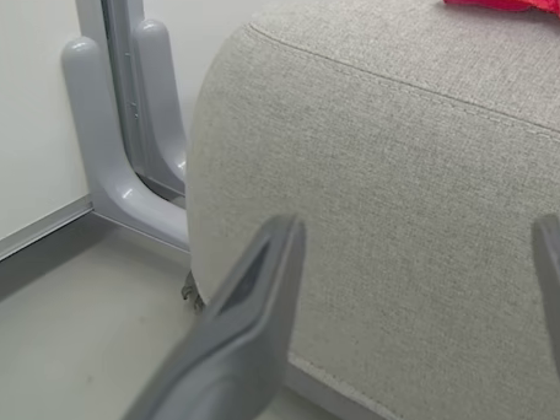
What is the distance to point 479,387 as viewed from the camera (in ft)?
1.06

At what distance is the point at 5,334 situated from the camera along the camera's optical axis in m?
0.65

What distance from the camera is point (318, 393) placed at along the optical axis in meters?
0.47

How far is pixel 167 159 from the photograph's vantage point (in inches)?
28.97

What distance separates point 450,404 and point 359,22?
0.23 metres

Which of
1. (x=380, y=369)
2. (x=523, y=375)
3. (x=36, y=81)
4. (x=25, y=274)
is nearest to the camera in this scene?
(x=523, y=375)

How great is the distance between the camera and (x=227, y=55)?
0.41 m

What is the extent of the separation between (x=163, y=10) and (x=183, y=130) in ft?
0.49

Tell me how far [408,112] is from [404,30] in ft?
0.20

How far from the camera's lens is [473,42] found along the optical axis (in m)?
0.31

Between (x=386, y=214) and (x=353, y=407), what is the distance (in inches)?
7.11

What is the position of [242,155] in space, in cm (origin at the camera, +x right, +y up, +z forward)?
(-2.1, 3.4, 38.9)

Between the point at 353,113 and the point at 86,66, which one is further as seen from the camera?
the point at 86,66

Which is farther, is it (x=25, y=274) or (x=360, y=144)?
(x=25, y=274)

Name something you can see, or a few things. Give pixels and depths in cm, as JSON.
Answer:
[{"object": "metal post", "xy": [107, 12], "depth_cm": 63.3}]

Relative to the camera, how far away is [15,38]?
565 millimetres

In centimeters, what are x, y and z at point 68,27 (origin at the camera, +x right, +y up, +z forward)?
(-18.6, 16.6, 59.9)

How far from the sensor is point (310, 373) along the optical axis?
0.43 metres
